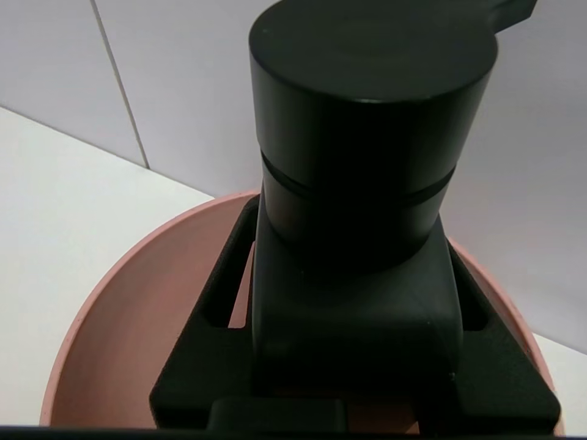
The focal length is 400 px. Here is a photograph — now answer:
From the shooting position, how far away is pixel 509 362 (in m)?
0.071

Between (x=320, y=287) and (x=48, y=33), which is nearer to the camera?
(x=320, y=287)

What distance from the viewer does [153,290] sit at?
0.508 feet

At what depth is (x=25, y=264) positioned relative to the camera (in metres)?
0.229

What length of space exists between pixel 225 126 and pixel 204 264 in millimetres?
79

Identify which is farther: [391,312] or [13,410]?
[13,410]

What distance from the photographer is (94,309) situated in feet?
0.430

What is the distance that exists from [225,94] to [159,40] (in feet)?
0.130

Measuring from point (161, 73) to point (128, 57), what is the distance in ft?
0.071

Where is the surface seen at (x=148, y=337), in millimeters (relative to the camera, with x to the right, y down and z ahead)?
(-56, 45, 153)

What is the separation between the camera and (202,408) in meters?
0.065

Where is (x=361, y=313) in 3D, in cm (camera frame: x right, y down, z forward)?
(1.1, 1.6, 6.6)

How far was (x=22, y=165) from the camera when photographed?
0.924 feet

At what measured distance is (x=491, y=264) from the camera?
7.77 inches

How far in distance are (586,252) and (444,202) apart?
0.060 m

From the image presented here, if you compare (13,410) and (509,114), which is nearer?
(509,114)

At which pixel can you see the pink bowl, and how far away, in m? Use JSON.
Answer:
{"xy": [145, 342], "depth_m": 0.152}

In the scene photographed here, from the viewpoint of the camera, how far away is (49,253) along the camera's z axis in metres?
0.235

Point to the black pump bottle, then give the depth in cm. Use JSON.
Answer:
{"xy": [356, 293], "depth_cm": 6.8}
